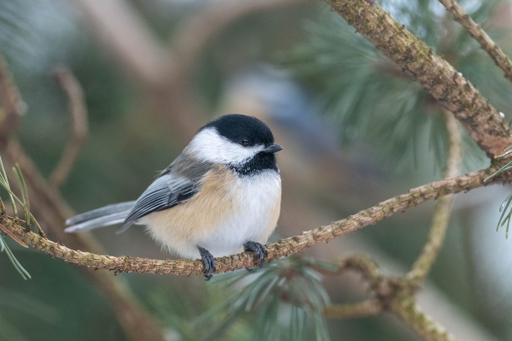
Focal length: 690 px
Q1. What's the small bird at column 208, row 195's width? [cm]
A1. ~7 centimetres

